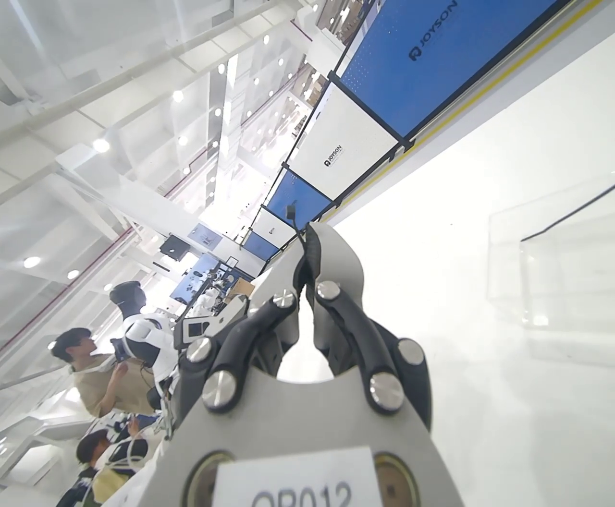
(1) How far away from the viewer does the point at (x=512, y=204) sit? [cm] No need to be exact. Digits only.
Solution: 24
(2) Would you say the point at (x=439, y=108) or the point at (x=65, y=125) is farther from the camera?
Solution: point at (x=65, y=125)
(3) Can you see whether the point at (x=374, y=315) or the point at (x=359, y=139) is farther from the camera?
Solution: point at (x=359, y=139)
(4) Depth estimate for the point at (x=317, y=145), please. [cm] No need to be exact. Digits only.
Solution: 279
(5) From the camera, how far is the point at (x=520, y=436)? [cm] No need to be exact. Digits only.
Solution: 14
